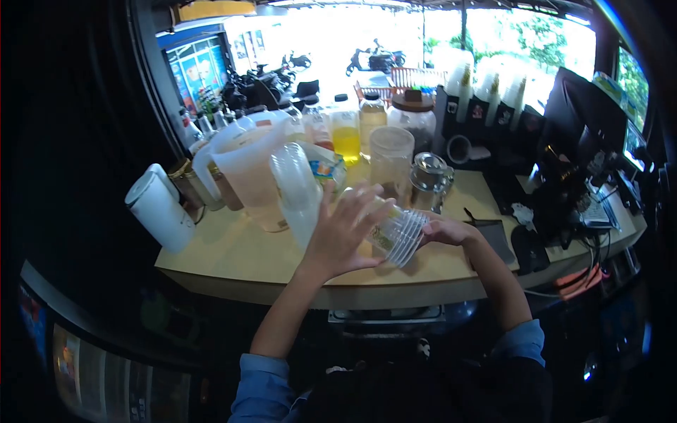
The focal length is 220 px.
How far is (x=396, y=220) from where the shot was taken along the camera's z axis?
30.1 centimetres

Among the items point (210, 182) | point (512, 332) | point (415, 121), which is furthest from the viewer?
point (415, 121)

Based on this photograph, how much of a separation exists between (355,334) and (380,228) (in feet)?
3.600

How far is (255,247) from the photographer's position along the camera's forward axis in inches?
19.50

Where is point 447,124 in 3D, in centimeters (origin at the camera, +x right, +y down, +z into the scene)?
(31.0, -27.8, 54.6)

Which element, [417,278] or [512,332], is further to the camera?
[417,278]

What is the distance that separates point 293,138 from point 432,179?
429 millimetres

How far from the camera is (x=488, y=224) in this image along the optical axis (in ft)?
1.562

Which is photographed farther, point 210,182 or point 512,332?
point 210,182

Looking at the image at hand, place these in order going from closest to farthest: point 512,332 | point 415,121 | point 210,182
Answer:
point 512,332 → point 210,182 → point 415,121

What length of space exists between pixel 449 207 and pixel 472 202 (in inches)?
3.21

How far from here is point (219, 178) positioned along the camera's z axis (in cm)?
49.8

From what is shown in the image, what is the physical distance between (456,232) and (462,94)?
17.61 inches

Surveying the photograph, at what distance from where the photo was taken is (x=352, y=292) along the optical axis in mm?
500

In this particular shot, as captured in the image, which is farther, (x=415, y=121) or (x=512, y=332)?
(x=415, y=121)

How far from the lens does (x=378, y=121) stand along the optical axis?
0.556 metres

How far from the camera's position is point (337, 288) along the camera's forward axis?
0.477 meters

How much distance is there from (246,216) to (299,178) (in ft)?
1.017

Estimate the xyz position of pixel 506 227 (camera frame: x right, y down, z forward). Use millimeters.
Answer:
(448, 24, 469)

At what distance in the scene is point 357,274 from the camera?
454 mm

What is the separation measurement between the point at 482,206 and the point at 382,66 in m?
6.783

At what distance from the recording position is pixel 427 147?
0.600m

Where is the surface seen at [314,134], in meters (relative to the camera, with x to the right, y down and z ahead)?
(-0.093, -0.272, 0.666)
